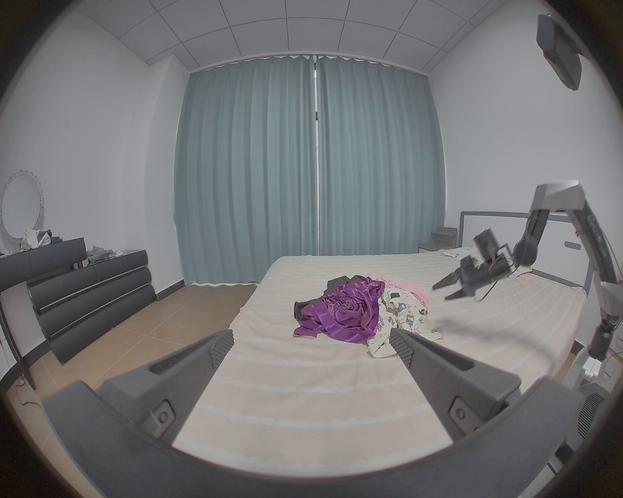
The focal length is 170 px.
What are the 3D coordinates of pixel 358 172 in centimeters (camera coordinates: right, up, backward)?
(51.0, 80.7, -163.9)

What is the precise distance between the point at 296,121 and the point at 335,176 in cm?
73.3

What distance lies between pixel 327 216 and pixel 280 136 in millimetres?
991

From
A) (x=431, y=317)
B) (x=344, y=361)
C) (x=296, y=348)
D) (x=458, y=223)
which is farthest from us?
(x=458, y=223)

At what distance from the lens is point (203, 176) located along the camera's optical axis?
61.90 inches

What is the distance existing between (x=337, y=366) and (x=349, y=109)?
218.6cm

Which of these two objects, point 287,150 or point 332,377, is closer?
point 332,377

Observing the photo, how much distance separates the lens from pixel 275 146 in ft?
5.084

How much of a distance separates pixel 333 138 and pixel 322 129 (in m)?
0.153

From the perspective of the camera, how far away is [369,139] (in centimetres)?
156.9

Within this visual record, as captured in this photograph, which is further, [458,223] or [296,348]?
[458,223]

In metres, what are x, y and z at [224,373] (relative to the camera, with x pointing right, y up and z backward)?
(-0.194, -0.282, -0.300)

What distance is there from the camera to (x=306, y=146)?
156.0 centimetres

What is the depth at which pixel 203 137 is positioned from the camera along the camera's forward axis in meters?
1.484

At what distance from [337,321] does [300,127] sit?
5.997 feet

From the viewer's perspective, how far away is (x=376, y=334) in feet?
1.337

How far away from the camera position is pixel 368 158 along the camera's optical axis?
1.611 m

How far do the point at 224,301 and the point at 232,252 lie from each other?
1.789 ft

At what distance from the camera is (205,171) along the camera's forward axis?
156.2 centimetres

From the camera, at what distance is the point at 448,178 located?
1593mm

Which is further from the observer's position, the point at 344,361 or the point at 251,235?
the point at 251,235

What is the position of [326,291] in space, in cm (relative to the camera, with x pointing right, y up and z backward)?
(6.7, -17.1, -66.5)

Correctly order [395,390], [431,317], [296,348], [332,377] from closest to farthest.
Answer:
[395,390]
[332,377]
[296,348]
[431,317]
